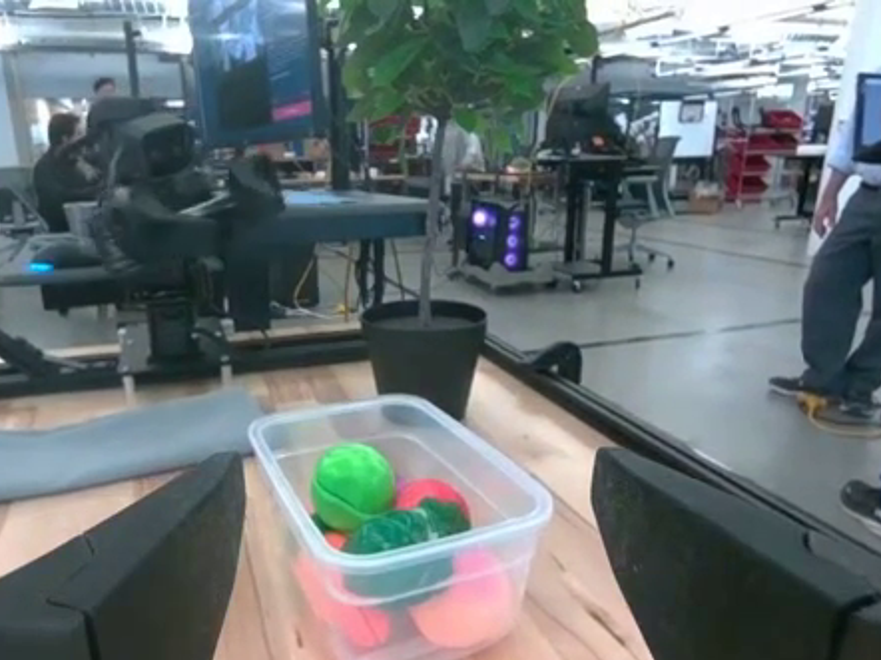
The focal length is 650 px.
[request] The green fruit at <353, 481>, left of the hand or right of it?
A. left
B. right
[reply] A
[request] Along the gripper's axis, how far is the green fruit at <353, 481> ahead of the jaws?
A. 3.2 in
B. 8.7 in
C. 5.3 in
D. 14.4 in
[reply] B
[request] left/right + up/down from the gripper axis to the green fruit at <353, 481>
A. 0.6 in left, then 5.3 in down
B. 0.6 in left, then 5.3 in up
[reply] A
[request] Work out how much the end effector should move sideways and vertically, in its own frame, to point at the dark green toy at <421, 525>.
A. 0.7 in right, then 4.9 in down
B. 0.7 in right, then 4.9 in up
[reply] A
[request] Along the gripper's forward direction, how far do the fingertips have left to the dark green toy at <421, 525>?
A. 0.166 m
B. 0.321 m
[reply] A
